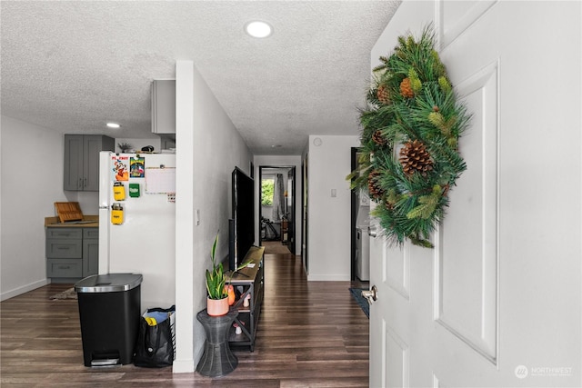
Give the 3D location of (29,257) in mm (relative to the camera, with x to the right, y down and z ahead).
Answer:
(-3700, 901, 4102)

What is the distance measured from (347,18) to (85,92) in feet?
8.66

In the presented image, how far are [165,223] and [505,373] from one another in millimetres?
2475

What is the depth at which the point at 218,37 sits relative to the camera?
5.90ft

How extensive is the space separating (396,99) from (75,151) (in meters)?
5.42

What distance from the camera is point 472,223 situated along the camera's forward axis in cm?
73

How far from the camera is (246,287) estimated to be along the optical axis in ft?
8.54

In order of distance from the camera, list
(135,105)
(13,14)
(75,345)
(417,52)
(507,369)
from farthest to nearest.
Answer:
(135,105)
(75,345)
(13,14)
(417,52)
(507,369)

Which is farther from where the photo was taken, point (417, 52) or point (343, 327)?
point (343, 327)

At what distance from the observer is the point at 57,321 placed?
3072 mm

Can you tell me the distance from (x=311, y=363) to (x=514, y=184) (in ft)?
7.14

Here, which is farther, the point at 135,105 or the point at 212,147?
the point at 135,105

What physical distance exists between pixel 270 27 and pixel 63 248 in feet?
15.2

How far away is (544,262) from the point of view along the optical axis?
0.53m

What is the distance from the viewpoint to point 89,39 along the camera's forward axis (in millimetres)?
1836

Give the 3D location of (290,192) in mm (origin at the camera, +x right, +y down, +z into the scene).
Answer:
(-13, -52, 8211)

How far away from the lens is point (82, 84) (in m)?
2.65

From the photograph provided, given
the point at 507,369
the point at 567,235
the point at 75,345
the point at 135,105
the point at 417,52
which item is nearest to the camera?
the point at 567,235

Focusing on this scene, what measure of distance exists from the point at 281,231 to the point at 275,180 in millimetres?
2030

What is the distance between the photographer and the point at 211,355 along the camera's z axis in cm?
217

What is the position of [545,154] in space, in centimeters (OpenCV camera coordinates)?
(46, -7, 53)

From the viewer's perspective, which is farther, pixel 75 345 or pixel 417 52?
pixel 75 345

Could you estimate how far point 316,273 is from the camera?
15.2 feet
